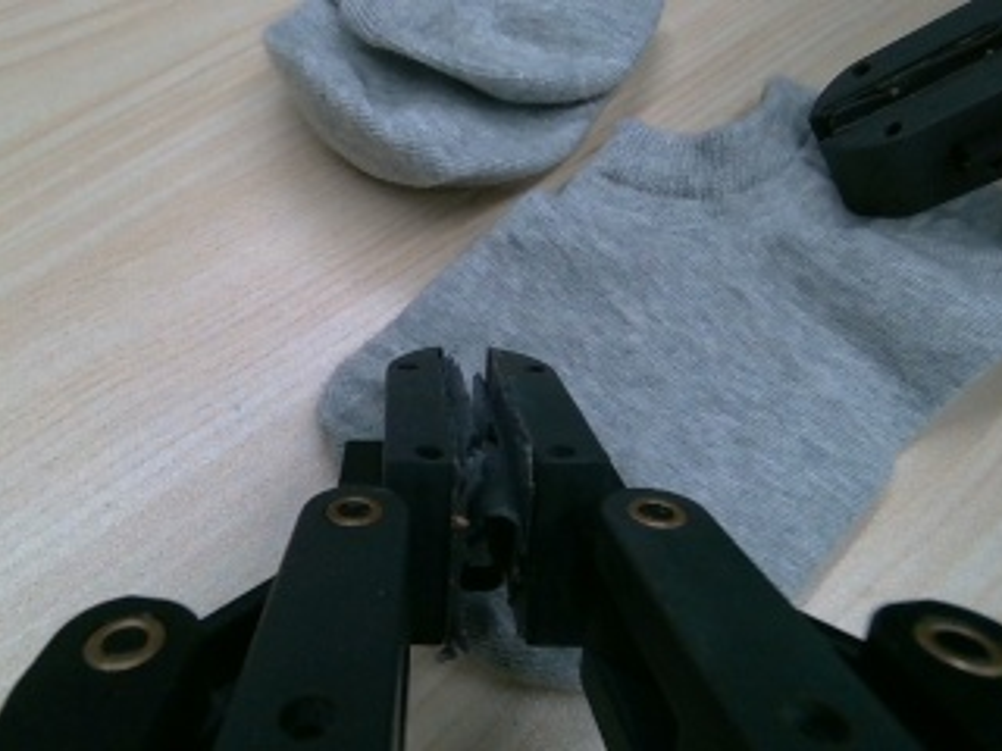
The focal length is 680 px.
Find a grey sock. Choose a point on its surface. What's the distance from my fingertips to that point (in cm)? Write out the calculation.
Where the fingertips would meet: at (465, 420), depth ≈ 11.4 cm
Grey sock: at (749, 348), depth ≈ 12.8 cm
Forward = object depth - fingertip depth = 12.8 - 11.4 = 1.4 cm
Right of the fingertips ≈ 5.5 cm
Down from the fingertips ≈ -1.3 cm
Straight-line distance = sqrt(forward^2 + right^2 + down^2) = sqrt(1.4^2 + 5.5^2 + (-1.3)^2) = 5.8 cm
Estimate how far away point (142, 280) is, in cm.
13.3
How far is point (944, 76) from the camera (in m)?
0.129
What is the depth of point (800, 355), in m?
0.127
